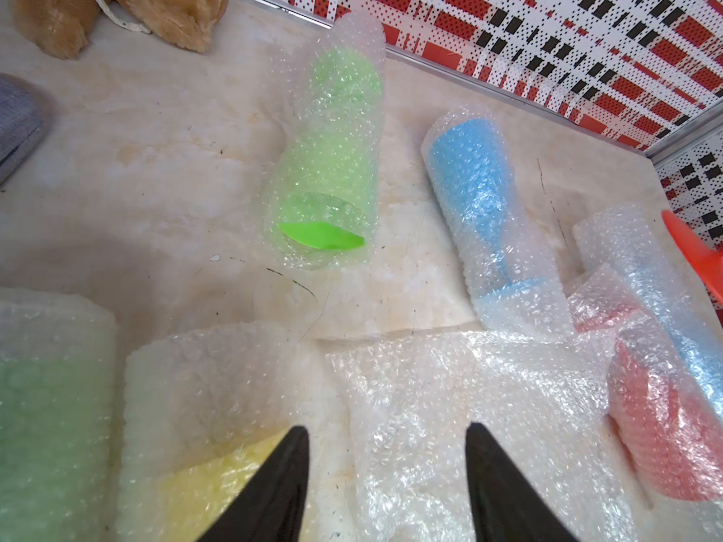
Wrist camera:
The bubble wrap at (464, 398) sits twenty-eight centimetres from the camera.
The camera depth at the pale table at (102, 244) is twenty-four centimetres.
Between the surface at (340, 66) and the surface at (440, 107), the more distant from the lens is the surface at (440, 107).
The 3D distance between the bubble wrap at (464, 398) and the pale table at (102, 244) comes to thirty-two centimetres.
From where the picture was taken, the surface at (640, 419) is about twenty-nine centimetres away.
The 3D distance between the surface at (440, 107) and the surface at (157, 212) comes to thirty-seven centimetres.
Depth-wise, of the surface at (157, 212) and the surface at (272, 147), the nearer is the surface at (157, 212).
